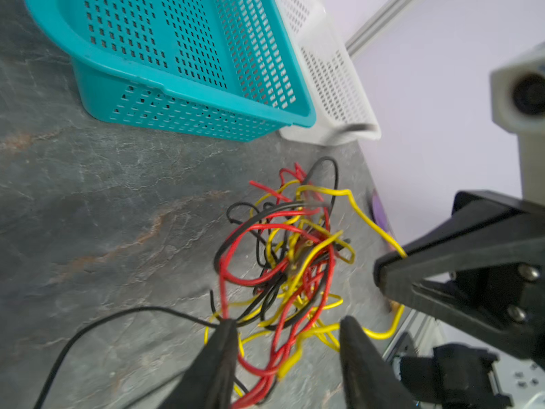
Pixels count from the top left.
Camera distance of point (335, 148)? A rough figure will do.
22 in or so.
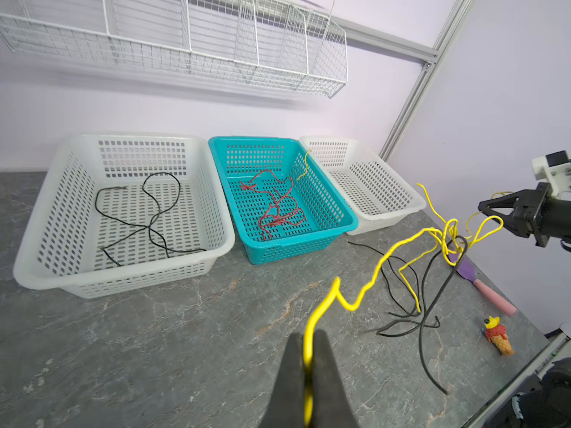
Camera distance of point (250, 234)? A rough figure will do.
22 in or so.
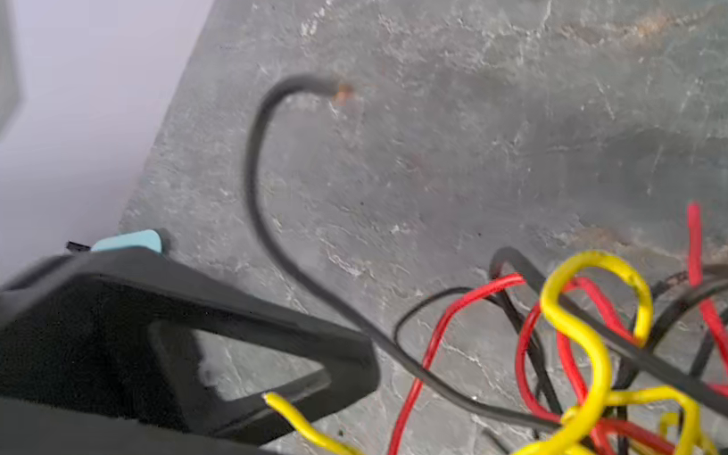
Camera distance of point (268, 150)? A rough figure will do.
19 in or so.
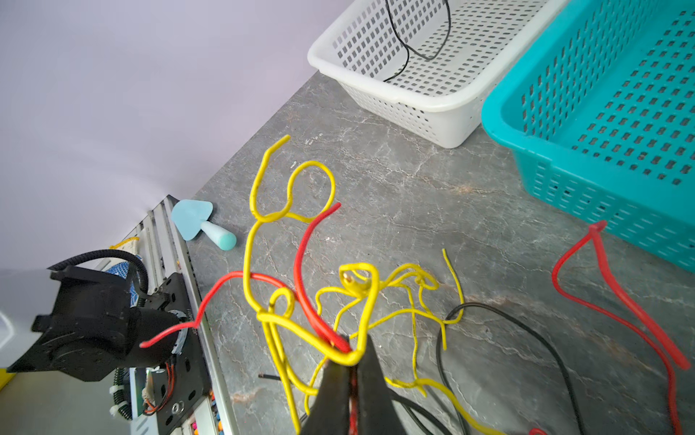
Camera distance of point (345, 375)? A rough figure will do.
3 in or so.
